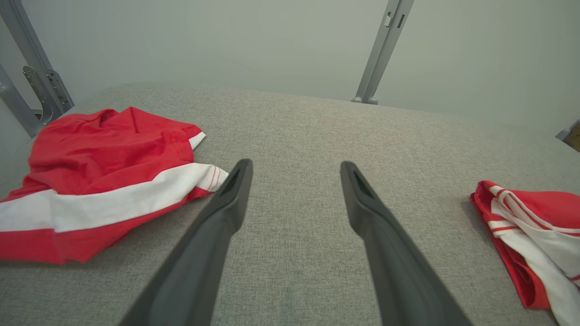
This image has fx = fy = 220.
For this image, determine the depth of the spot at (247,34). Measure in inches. 22.6 inches.
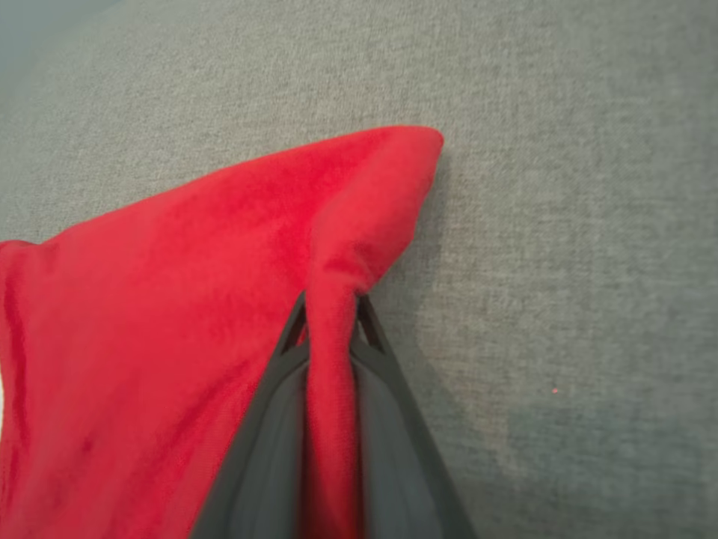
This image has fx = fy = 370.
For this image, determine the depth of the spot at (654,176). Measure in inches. 4.3 inches.
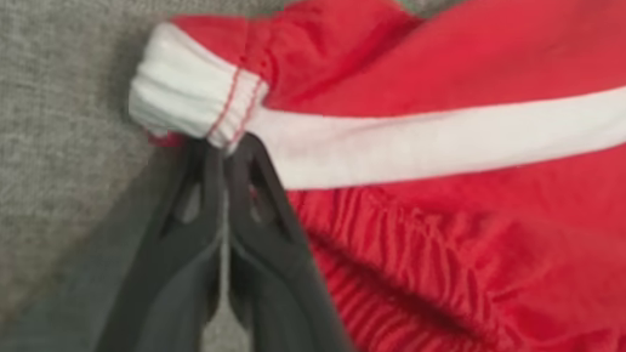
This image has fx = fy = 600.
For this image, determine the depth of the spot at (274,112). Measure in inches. 4.2 inches.
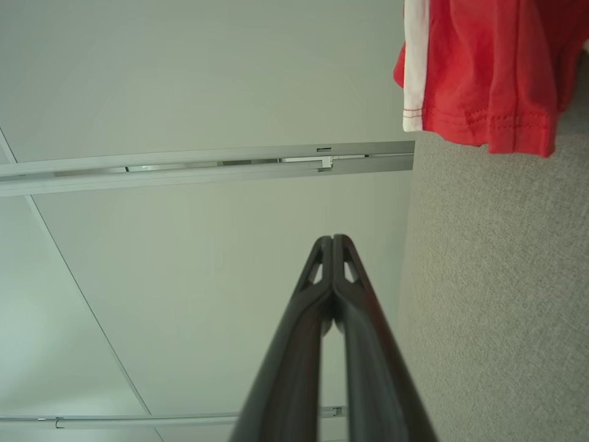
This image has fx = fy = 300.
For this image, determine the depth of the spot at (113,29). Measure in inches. 22.6 inches.
